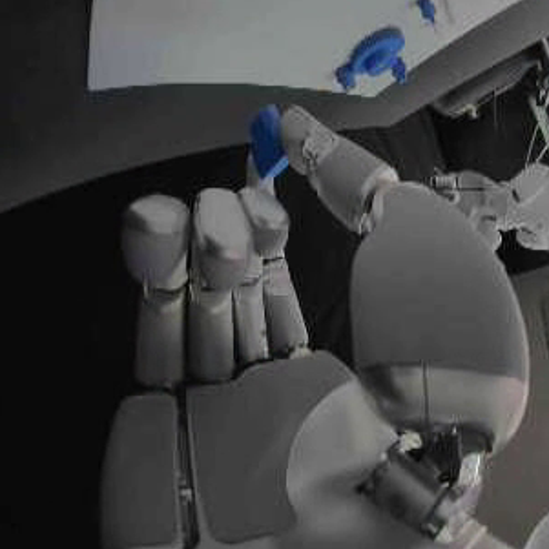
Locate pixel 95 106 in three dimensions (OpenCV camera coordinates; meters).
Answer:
(-0.129, -0.084, 0.132)

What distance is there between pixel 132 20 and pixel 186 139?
0.167 meters

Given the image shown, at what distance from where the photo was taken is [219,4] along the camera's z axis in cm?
9.8

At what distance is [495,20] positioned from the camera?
17.7cm

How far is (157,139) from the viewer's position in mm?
219

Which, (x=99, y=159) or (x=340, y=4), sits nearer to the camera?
(x=340, y=4)

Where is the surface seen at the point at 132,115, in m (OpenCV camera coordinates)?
(-0.118, -0.095, 0.165)

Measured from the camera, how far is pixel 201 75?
15.1 cm

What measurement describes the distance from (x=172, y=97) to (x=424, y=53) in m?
0.318

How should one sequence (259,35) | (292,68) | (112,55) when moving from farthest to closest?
1. (292,68)
2. (259,35)
3. (112,55)

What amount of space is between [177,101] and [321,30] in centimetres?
12.6

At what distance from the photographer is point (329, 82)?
23.9cm

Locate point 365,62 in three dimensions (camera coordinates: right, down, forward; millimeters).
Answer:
(87, -164, 191)

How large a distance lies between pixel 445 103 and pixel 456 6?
4.463ft

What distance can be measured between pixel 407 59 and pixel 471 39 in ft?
0.487

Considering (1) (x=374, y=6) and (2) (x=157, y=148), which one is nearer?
(1) (x=374, y=6)

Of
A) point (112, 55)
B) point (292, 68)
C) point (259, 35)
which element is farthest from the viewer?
point (292, 68)

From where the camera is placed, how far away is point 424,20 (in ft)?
0.517

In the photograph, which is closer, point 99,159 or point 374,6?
point 374,6

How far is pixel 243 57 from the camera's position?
0.150 meters

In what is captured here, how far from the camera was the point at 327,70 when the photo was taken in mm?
209

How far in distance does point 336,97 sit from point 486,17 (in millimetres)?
235

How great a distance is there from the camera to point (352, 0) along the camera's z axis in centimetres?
12.1
